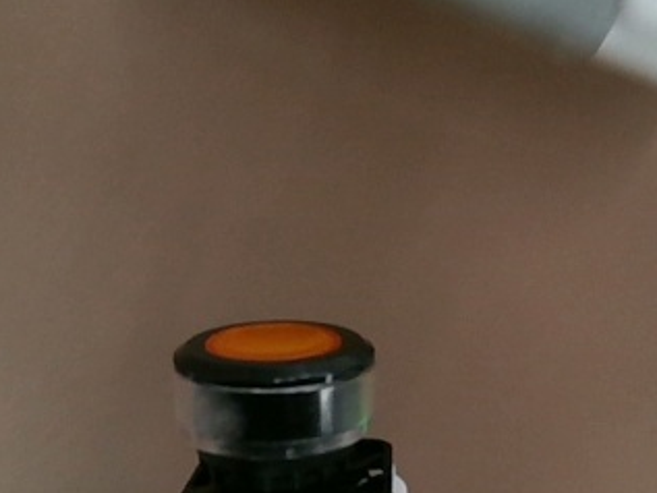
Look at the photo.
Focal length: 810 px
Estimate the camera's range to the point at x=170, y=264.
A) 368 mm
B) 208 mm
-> A
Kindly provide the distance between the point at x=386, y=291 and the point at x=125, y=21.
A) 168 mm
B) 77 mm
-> A
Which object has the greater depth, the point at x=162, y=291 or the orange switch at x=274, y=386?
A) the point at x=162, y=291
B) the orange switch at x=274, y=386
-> A
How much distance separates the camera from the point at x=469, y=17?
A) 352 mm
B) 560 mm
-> A
